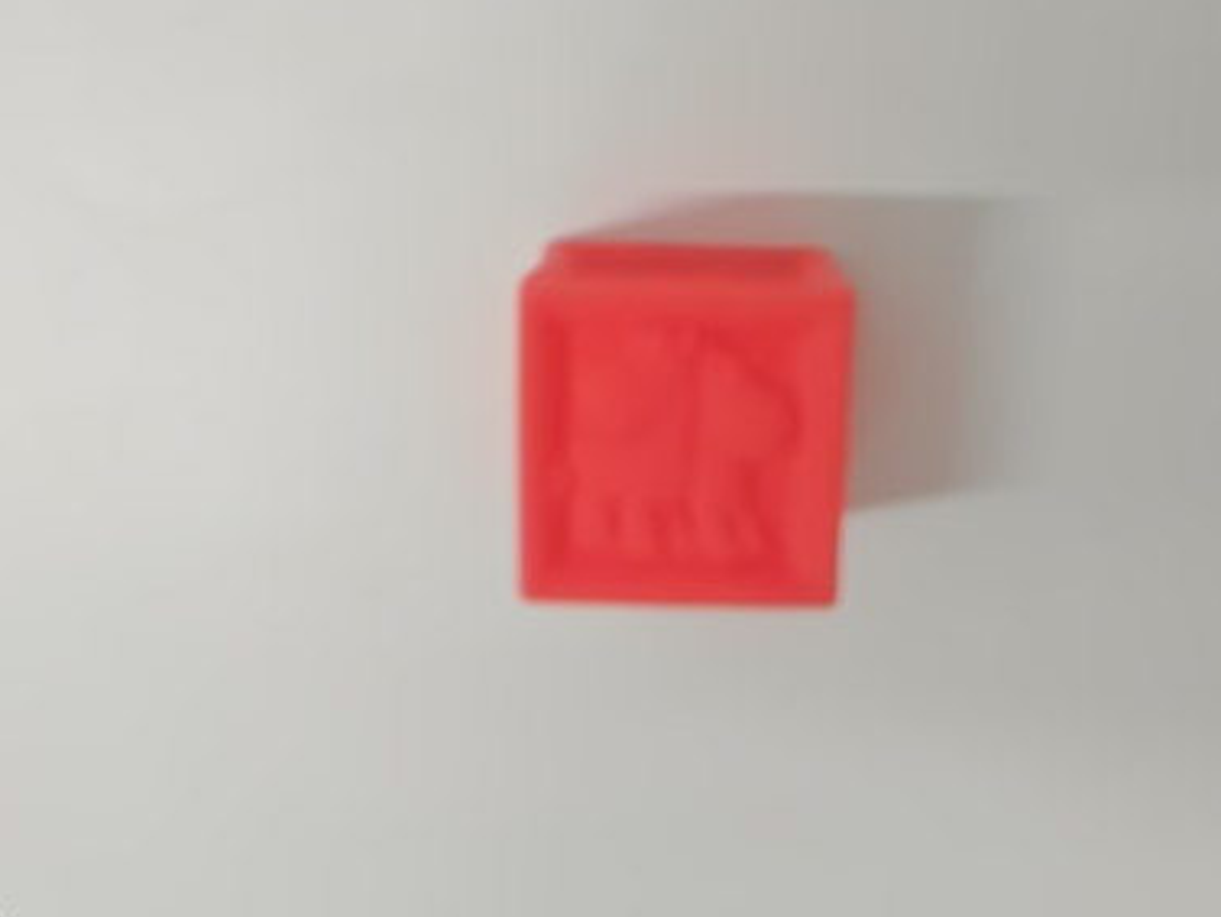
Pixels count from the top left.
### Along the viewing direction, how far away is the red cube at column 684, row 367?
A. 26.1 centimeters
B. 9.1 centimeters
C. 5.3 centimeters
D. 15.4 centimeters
A

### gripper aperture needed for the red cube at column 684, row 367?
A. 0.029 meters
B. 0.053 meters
B

